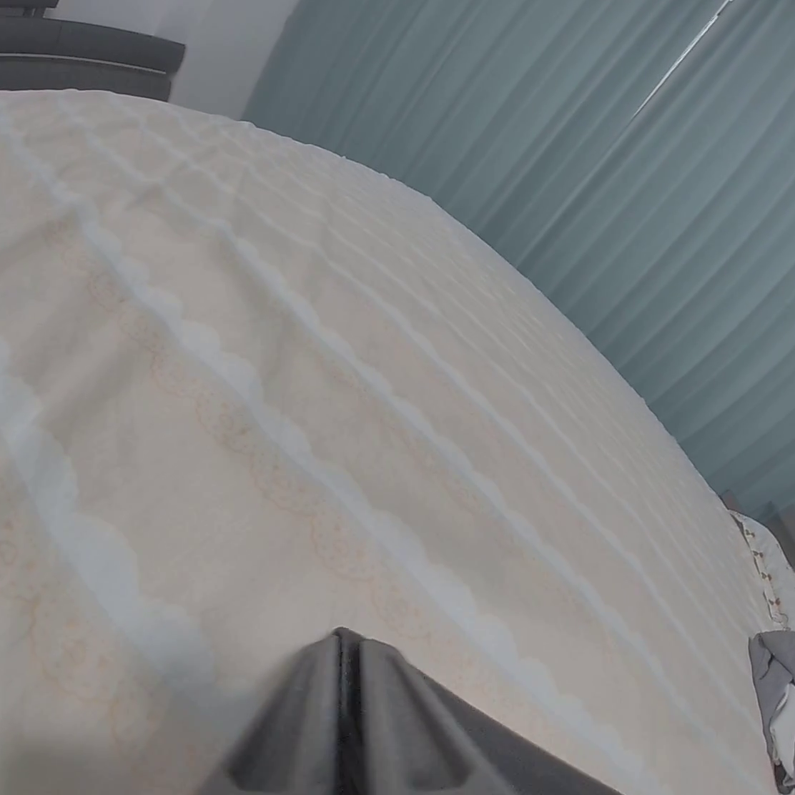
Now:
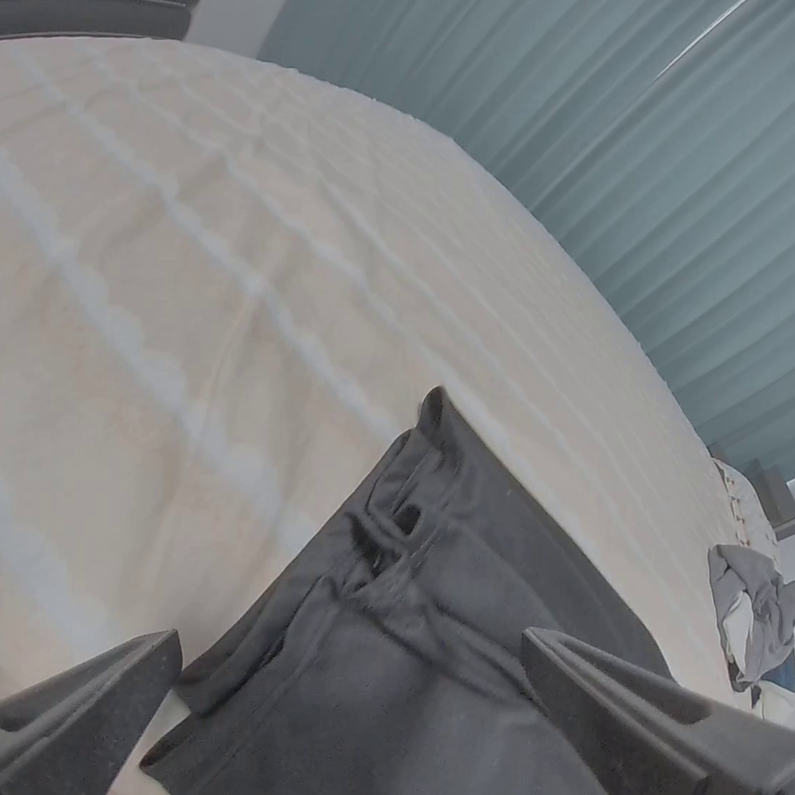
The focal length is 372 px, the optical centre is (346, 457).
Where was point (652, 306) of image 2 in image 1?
[653, 352]
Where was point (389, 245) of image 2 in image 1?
[322, 318]
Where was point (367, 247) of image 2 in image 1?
[279, 325]
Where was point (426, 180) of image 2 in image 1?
[395, 234]
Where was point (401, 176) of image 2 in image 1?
[361, 229]
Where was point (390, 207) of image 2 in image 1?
[336, 265]
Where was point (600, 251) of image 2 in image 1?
[592, 303]
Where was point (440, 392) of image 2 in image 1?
[363, 640]
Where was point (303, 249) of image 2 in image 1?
[149, 343]
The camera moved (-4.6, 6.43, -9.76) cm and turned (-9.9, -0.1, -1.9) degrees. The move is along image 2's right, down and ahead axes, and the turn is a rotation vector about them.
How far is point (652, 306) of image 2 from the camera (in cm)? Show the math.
In image 1: (653, 352)
Lens distortion: too large to triangulate
Depth ~ 112.9 cm
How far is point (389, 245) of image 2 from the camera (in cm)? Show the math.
In image 1: (322, 318)
Lens distortion: too large to triangulate
Depth ~ 28.2 cm
